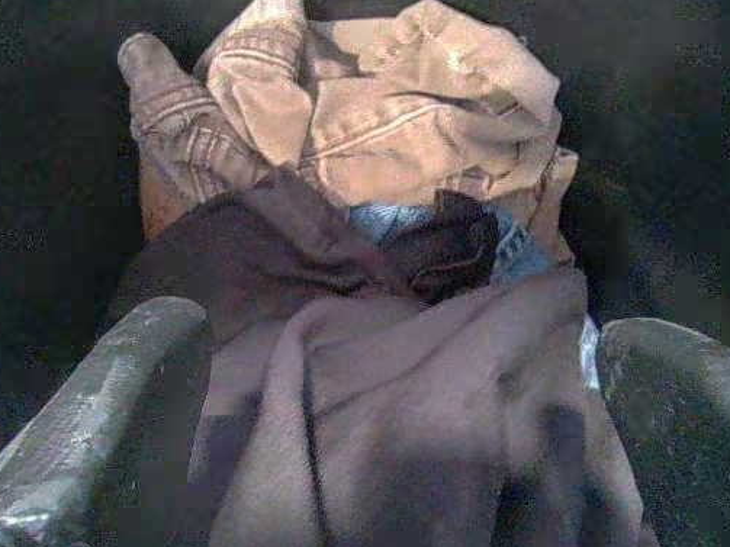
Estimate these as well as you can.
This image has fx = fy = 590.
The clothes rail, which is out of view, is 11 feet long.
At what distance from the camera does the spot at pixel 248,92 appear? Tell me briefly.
I'd estimate 21 cm.

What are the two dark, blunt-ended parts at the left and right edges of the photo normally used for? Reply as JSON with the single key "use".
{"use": "gripping and picking up objects"}

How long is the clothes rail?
11 feet

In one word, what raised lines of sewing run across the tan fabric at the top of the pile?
Seams

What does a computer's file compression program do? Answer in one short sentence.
It makes files smaller so they take up less storage space.

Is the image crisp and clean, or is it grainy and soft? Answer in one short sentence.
The image is grainy and soft, with blocky compression marks.

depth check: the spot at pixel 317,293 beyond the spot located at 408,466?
yes

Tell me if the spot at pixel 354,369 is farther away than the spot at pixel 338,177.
no

